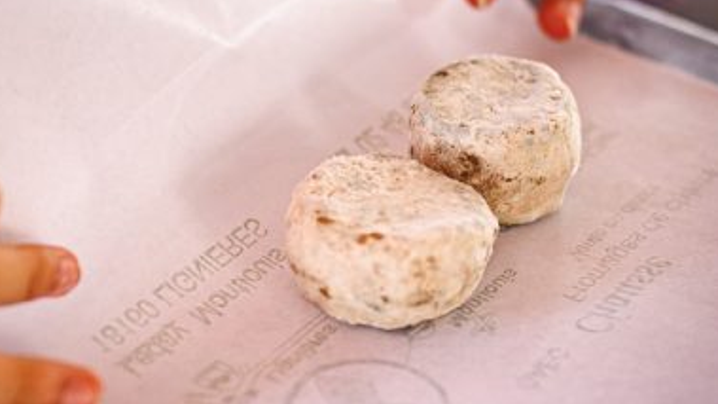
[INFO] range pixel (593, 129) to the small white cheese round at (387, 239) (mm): 101
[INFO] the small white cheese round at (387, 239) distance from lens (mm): 445
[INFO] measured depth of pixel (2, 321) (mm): 456
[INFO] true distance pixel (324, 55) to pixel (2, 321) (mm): 128
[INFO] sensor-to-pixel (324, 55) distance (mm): 525
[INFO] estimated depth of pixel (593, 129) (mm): 519
